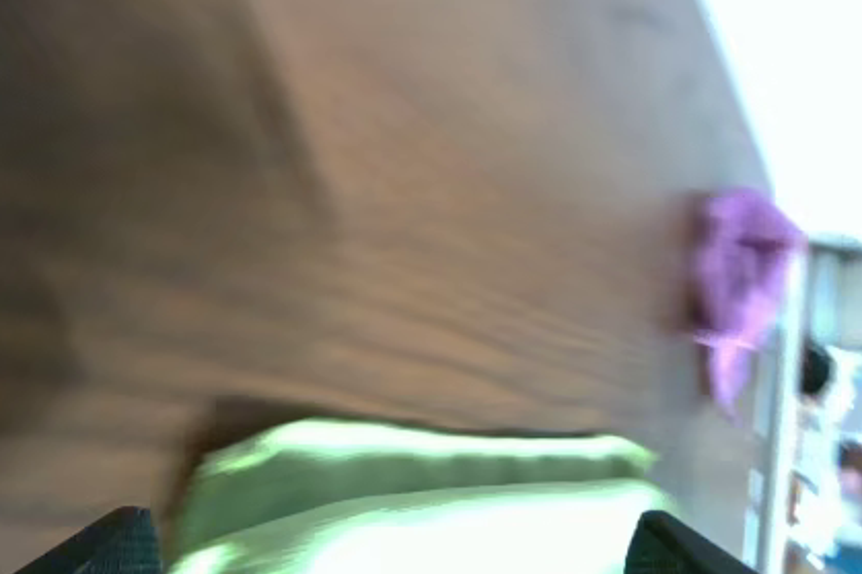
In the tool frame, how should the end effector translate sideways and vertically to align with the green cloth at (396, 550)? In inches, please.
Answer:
right 0.1 inches, then down 2.9 inches
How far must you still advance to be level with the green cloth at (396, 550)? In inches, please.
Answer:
2.8 inches
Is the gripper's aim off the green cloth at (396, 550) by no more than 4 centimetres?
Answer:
no
